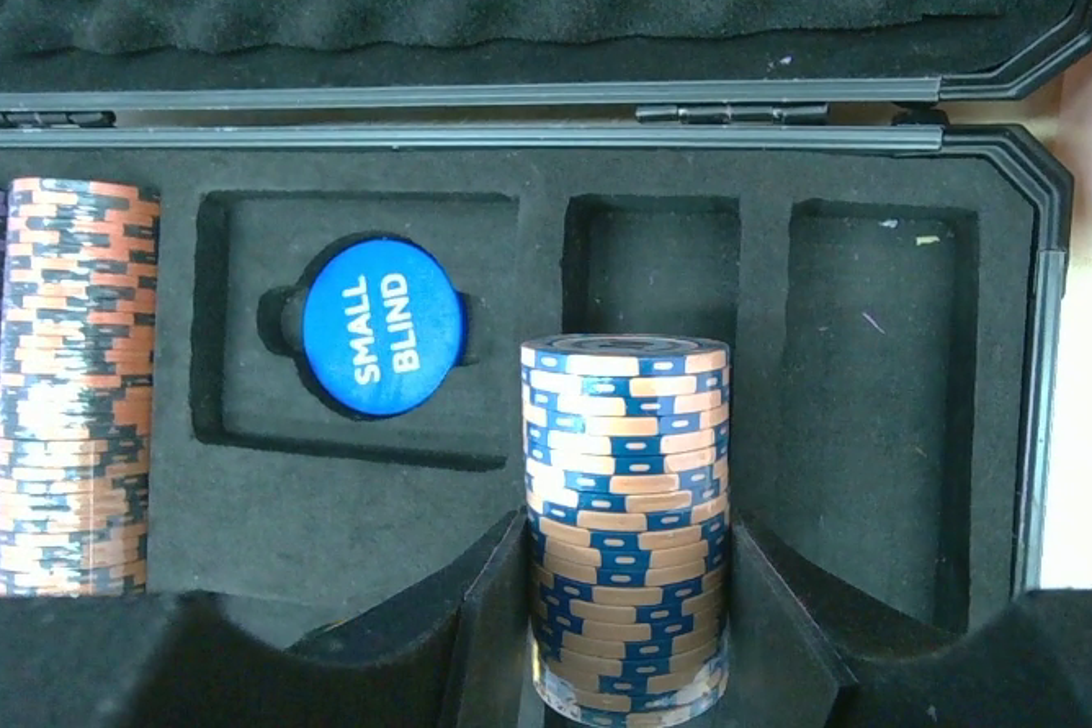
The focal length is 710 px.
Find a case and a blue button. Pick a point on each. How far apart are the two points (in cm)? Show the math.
Case: pixel (844, 246), depth ≈ 17.6 cm
Blue button: pixel (381, 311), depth ≈ 19.5 cm
Offset in the image plane ≈ 12.3 cm
Depth offset = 19.5 - 17.6 = 1.9 cm
Distance = sqrt(offset in the image plane^2 + depth offset^2) = sqrt(12.3^2 + 1.9^2) = 12.4 cm
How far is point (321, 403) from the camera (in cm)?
19.4
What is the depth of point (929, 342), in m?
0.172
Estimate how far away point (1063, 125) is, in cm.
16.5
